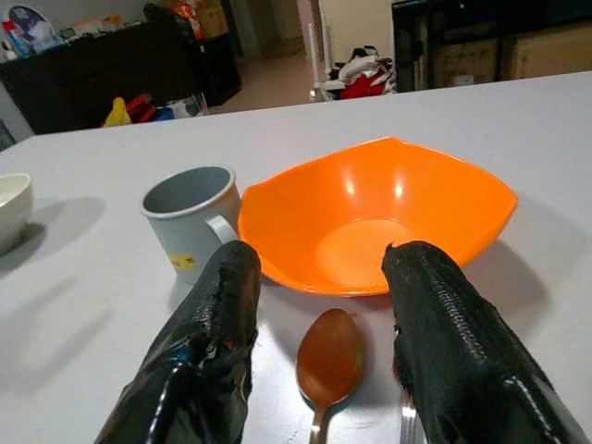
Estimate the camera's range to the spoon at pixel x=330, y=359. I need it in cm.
Roughly 23.2 cm.

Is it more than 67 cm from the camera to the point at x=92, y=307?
No.

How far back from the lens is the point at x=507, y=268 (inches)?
Roughly 10.8 in.

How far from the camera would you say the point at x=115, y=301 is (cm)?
Roughly 33.6 cm.

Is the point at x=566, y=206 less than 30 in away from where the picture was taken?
Yes.

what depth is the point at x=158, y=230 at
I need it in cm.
Roughly 29.0 cm.

